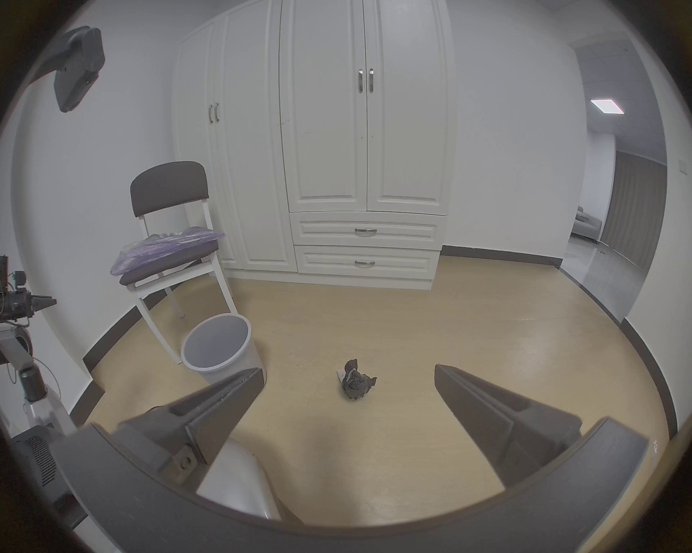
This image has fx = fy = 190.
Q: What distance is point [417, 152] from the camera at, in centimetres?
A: Its depth is about 69.6 centimetres.
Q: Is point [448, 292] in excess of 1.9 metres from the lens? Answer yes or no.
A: no
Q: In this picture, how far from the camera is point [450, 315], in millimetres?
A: Approximately 862 millimetres.
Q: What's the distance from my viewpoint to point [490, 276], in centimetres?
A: Close to 117.6 centimetres.
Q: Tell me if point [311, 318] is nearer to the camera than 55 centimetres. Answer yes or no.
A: no
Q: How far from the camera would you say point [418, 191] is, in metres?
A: Somewhere near 0.783 metres.
